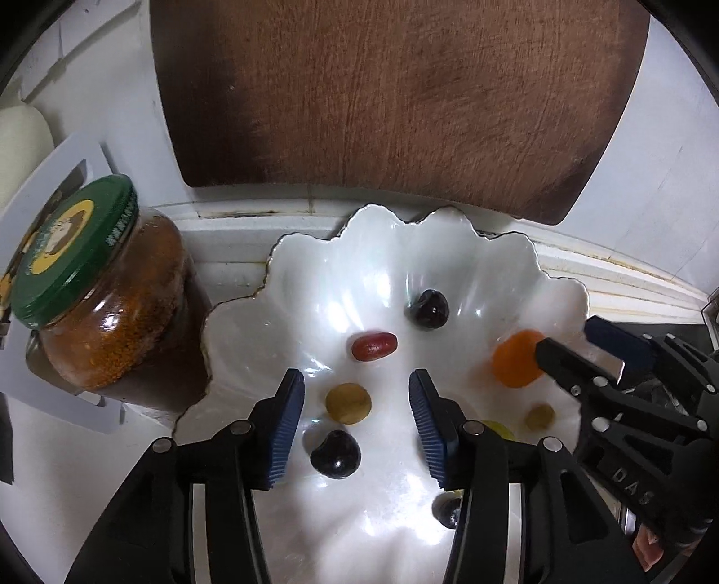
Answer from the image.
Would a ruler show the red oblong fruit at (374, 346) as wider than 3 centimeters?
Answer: no
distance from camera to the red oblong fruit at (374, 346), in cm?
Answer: 18.3 centimeters from the camera.
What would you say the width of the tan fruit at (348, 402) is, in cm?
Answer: Approximately 2.8 centimeters.
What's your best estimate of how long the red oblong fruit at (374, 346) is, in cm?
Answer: 3.3 centimeters or so.
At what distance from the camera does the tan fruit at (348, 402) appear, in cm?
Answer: About 15.3 centimeters from the camera.
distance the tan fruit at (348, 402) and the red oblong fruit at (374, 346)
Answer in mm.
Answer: 44 millimeters or so.
